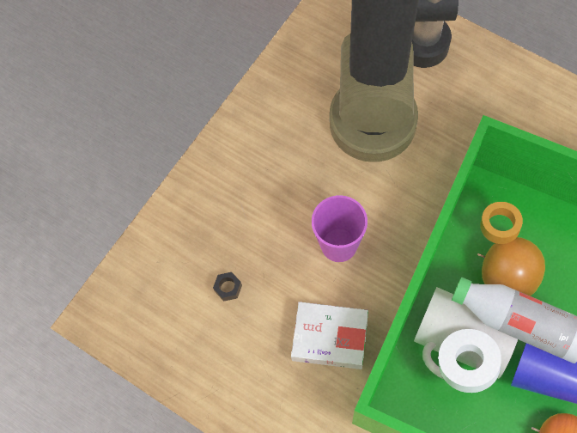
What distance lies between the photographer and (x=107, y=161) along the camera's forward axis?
2049 mm

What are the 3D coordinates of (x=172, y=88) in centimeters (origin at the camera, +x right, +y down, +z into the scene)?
(-30.8, -34.1, 211.8)

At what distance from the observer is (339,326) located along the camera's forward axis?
99.1 cm

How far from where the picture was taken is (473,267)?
1036mm

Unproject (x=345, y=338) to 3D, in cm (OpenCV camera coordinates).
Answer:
(7.1, 15.2, 98.5)

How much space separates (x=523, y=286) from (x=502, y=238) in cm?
6.4

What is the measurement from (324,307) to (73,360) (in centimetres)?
104.6

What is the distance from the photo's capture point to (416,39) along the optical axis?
1120mm

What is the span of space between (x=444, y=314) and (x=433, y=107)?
33.2cm

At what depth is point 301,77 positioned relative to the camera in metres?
1.158

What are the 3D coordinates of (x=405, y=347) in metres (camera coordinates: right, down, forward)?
(0.149, 0.167, 1.003)

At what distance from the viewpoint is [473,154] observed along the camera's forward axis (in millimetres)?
968

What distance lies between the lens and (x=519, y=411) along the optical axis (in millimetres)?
966

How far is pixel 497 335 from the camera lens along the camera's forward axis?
929mm

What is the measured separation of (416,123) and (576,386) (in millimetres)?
405

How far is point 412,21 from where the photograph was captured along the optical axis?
861mm
